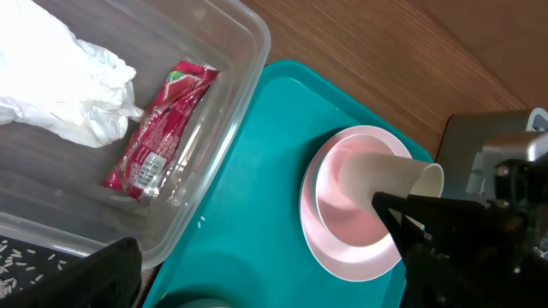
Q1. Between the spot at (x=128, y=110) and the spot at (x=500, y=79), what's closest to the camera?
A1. the spot at (x=128, y=110)

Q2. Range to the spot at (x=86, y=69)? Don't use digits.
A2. twenty-one centimetres

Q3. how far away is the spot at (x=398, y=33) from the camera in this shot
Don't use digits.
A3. thirty-nine centimetres

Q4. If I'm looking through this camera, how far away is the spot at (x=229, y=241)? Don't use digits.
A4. twenty-nine centimetres

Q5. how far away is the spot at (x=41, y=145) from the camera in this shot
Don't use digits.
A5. twenty-two centimetres

